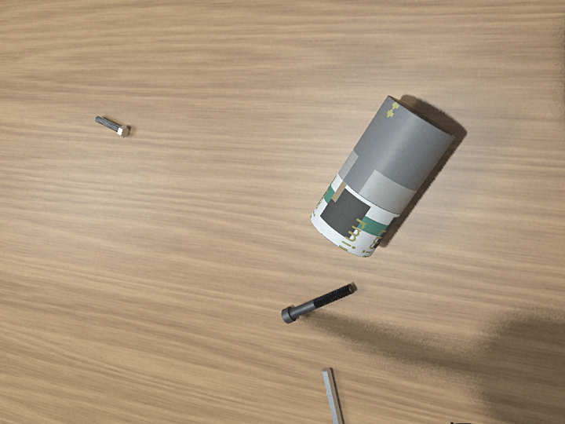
Work out how far pixel column 318, row 422 is from the camera's viewpoint. -> 220 millimeters.
Figure out the depth difference between the bolt @ column 315, row 303 and the closer battery @ column 380, row 177 -> 37 millimeters.
How far is the battery @ column 380, row 177 located from the bolt @ column 315, row 303? -> 62 millimeters.
i need the depth for pixel column 437, row 166 -> 188 millimeters.
Estimate how far from the lens pixel column 287, row 29 is. -> 202 millimeters.
How far is pixel column 200, row 130 from me, looking through this camera? -> 223 millimeters.
Which of these two is further from the camera: pixel column 39, row 57, pixel column 288, row 239? -> Pixel column 39, row 57.
How far is pixel column 244, row 244 from me, looking through this camera? -> 222 millimeters.
